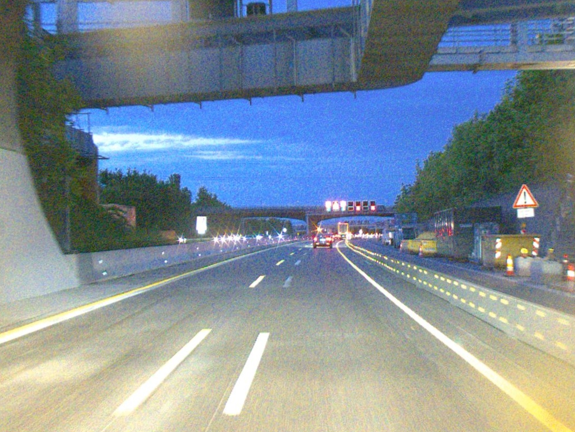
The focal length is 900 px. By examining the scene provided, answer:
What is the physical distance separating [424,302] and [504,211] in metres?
30.4

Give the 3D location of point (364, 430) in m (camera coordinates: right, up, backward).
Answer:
(0.60, -1.59, -6.97)

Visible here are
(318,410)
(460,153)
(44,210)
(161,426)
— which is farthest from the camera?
(460,153)

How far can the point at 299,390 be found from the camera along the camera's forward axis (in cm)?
873

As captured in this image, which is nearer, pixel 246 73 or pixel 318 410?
pixel 318 410

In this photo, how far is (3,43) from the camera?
15.4m

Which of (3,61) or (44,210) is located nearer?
(3,61)

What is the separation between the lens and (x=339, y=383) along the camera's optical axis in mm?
9218

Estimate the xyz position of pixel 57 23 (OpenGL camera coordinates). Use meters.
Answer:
(-7.00, 5.59, -27.70)

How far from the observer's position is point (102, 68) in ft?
82.3

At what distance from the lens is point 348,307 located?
1802 cm

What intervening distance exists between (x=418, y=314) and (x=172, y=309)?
4843mm

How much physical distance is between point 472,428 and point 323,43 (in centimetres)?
1705

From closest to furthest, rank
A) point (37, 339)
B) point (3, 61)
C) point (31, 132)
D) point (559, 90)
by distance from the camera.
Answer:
point (37, 339), point (3, 61), point (31, 132), point (559, 90)

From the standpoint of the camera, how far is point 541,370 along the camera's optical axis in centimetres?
982

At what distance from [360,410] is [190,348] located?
4491 millimetres

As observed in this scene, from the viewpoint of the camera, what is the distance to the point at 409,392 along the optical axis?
8.57 m

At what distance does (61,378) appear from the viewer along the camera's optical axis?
937 cm

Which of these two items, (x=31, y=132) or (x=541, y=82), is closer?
(x=31, y=132)

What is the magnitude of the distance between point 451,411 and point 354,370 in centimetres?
227

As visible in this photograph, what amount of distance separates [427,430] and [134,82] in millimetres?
19340

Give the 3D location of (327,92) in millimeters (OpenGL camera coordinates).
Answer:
(1098, 3213, -24418)

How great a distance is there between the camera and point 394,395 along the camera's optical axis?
27.4ft
